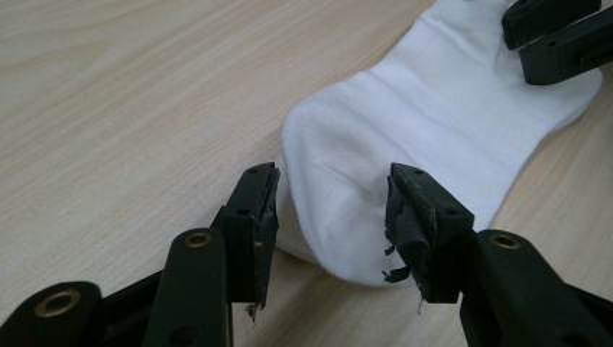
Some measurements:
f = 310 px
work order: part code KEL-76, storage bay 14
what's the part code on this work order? KEL-76
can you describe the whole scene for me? a soft white sock-like item is lying on a pale wood-grain tabletop. black gripper fingers with worn, torn-looking tips reach in from the bottom, and another black gripper part touches the fabric at the upper right.
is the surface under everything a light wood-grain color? yes, it's light wood-grain
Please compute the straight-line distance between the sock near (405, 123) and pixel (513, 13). 9.4 cm
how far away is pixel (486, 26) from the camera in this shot 17.1 cm
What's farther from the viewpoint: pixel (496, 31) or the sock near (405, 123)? Pixel (496, 31)
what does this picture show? a white piece of fabric that looks like a sock lies on a light wood-grain surface between black gripper fingers.
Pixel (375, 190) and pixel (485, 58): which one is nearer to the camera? Pixel (375, 190)
